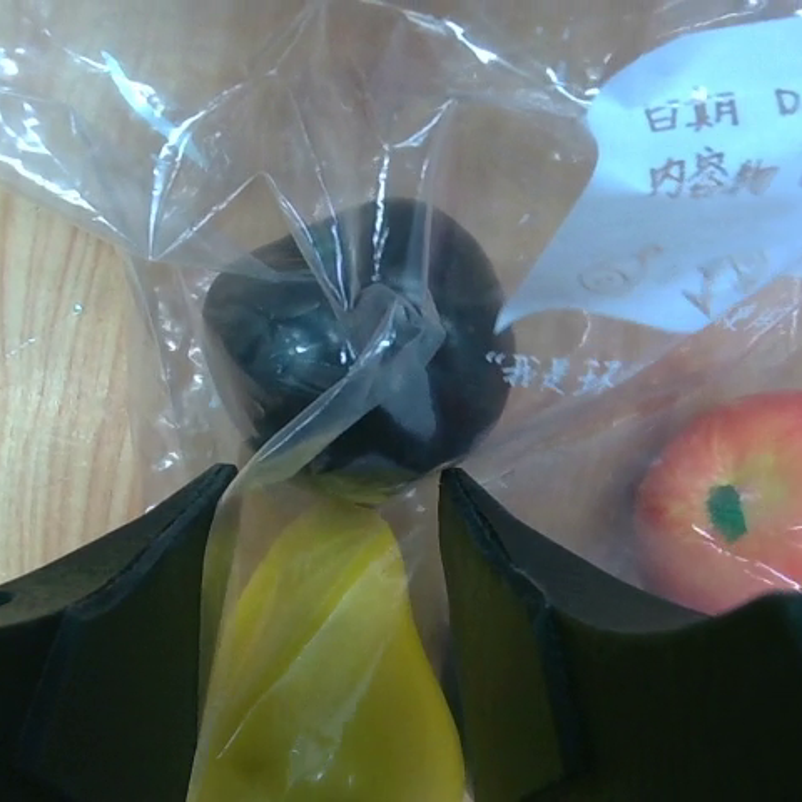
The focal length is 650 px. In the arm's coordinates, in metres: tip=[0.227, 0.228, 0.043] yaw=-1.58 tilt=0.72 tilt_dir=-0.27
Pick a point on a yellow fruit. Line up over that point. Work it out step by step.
Yellow fruit: pixel (328, 669)
Spot straight below the gripper: (336, 482)
Error right in the image ≈ -0.006 m
Error up in the image ≈ -0.032 m
Image right, in the arm's axes = (cos(yaw), sin(yaw)) = (cos(-1.58), sin(-1.58)) = (-0.009, -1.000)
Image up, in the arm's axes = (-sin(yaw), cos(yaw)) = (1.000, -0.009)
Move = error right * image right + error up * image up = -0.006 * (-0.009, -1.000) + (-0.032) * (1.000, -0.009) = (-0.032, 0.006) m
Goal = tip + move = (0.227, 0.228) + (-0.032, 0.006) = (0.195, 0.234) m
Length of the move = sqrt((-0.032)^2 + 0.006^2) = 0.033 m
Lined up already (within 0.02 m)? 0.033 >= 0.02, so no
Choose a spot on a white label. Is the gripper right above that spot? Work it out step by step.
White label: pixel (737, 184)
Spot straight below the gripper: (336, 482)
Error right in the image ≈ 0.043 m
Error up in the image ≈ 0.058 m
Image right, in the arm's axes = (cos(yaw), sin(yaw)) = (cos(-1.58), sin(-1.58)) = (-0.009, -1.000)
Image up, in the arm's axes = (-sin(yaw), cos(yaw)) = (1.000, -0.009)
Move = error right * image right + error up * image up = 0.043 * (-0.009, -1.000) + 0.058 * (1.000, -0.009) = (0.058, -0.044) m
Goal = tip + move = (0.227, 0.228) + (0.058, -0.044) = (0.285, 0.184) m
Length of the move = sqrt(0.058^2 + (-0.044)^2) = 0.073 m
Lined up (within 0.02 m)? 0.073 >= 0.02, so no
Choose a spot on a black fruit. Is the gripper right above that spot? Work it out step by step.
Black fruit: pixel (353, 351)
Spot straight below the gripper: (336, 482)
Error right in the image ≈ 0.000 m
Error up in the image ≈ 0.032 m
Image right, in the arm's axes = (cos(yaw), sin(yaw)) = (cos(-1.58), sin(-1.58)) = (-0.009, -1.000)
Image up, in the arm's axes = (-sin(yaw), cos(yaw)) = (1.000, -0.009)
Move = error right * image right + error up * image up = 0.000 * (-0.009, -1.000) + 0.032 * (1.000, -0.009) = (0.032, 0.000) m
Goal = tip + move = (0.227, 0.228) + (0.032, 0.000) = (0.259, 0.228) m
Length of the move = sqrt(0.032^2 + 0.000^2) = 0.032 m
Lined up (within 0.02 m)? 0.032 >= 0.02, so no
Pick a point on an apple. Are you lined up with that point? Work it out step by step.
Apple: pixel (762, 493)
Spot straight below the gripper: (336, 482)
Error right in the image ≈ 0.098 m
Error up in the image ≈ -0.003 m
Image right, in the arm's axes = (cos(yaw), sin(yaw)) = (cos(-1.58), sin(-1.58)) = (-0.009, -1.000)
Image up, in the arm's axes = (-sin(yaw), cos(yaw)) = (1.000, -0.009)
Move = error right * image right + error up * image up = 0.098 * (-0.009, -1.000) + (-0.003) * (1.000, -0.009) = (-0.004, -0.098) m
Goal = tip + move = (0.227, 0.228) + (-0.004, -0.098) = (0.223, 0.130) m
Length of the move = sqrt((-0.004)^2 + (-0.098)^2) = 0.098 m
Lined up (within 0.02 m)? 0.098 >= 0.02, so no
